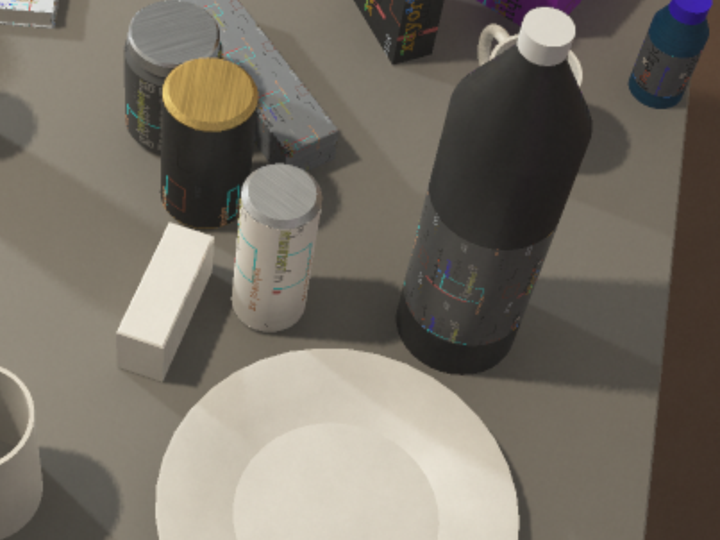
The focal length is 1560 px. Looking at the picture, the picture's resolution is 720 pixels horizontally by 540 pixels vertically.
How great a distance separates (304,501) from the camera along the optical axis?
103.3cm

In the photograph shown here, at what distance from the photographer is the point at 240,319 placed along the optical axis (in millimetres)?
1106

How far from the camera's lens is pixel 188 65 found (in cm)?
108.1

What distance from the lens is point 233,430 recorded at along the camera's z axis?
1049mm

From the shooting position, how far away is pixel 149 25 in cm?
112.2

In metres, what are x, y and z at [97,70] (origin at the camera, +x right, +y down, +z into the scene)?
(-0.208, -0.157, 1.228)

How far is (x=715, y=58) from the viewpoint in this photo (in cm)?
220.9

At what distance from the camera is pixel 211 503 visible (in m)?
1.02

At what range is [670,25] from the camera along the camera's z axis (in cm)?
121.1

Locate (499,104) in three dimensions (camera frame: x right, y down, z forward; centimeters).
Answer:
(8.1, -9.6, 90.5)

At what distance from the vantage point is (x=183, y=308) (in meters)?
1.06
